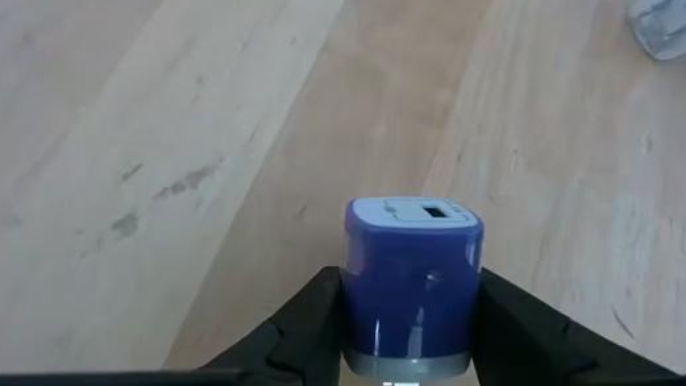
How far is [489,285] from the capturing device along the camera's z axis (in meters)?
0.091

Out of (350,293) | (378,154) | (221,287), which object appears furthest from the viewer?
(378,154)

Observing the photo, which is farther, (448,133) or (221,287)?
(448,133)

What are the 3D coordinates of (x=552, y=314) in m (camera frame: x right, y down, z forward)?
(0.038, 0.022, 0.075)

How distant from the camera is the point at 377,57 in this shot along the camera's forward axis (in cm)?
14.2

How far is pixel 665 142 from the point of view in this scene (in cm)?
16.8

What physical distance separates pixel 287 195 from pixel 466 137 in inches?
2.53

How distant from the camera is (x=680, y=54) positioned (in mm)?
184

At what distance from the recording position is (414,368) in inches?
3.35

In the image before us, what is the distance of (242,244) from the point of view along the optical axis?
0.377ft

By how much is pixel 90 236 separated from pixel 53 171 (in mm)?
19

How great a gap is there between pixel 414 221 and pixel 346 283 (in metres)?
0.020

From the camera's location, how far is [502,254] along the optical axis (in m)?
0.135

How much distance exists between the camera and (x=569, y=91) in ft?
0.528

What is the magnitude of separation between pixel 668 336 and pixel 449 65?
0.124 m

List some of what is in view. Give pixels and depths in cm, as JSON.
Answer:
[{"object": "small purple plug", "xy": [412, 281], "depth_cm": 8.4}]

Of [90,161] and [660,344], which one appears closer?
[90,161]

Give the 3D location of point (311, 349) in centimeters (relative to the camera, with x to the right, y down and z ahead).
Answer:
(-0.5, 2.4, 6.5)
